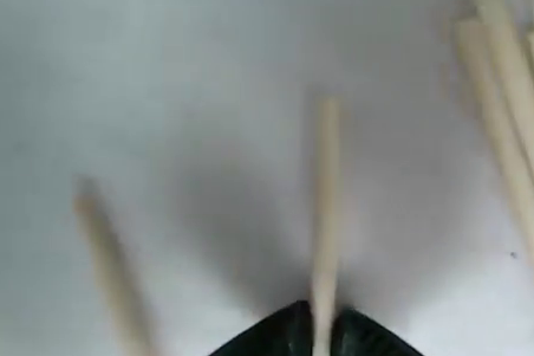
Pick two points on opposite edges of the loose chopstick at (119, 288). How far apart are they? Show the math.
Actual span ≈ 1.1 cm
Edge pixels: (102, 294), (138, 282)
Apparent span = √((138 - 102)² + (294 - 282)²) = 38 px
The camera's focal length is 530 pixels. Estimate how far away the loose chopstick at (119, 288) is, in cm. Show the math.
Depth = focal length × actual span / apparent span = 530 × 1.1 / 38 = 15.3 cm
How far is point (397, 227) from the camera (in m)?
0.141
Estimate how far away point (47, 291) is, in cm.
14.9
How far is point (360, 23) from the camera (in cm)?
12.4
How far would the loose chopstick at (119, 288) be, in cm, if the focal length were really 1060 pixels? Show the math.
Depth = focal length × actual span / apparent span = 1060 × 1.1 / 38 = 30.7 cm
